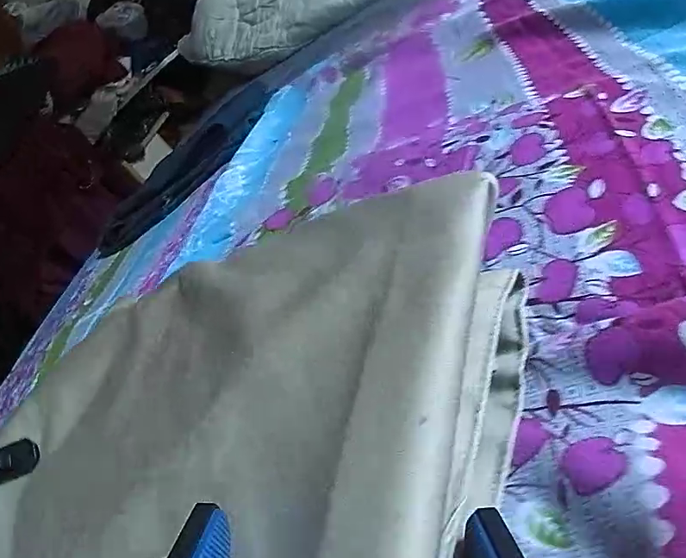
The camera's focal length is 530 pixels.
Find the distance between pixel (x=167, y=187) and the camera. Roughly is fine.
Depth: 33 inches.
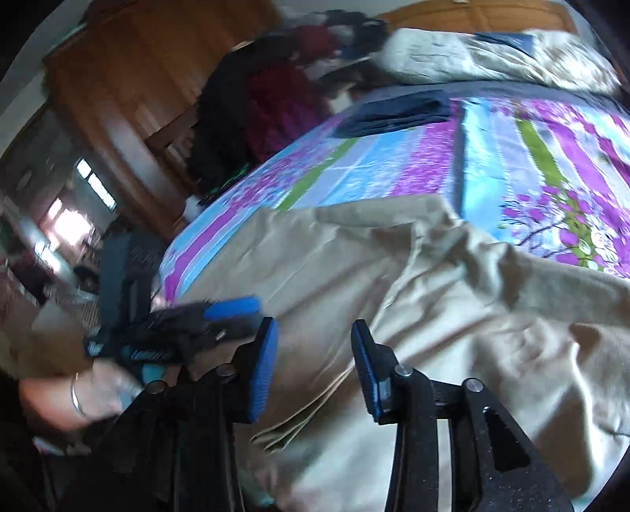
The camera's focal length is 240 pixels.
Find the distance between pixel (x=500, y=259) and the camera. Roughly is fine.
Depth: 7 inches.
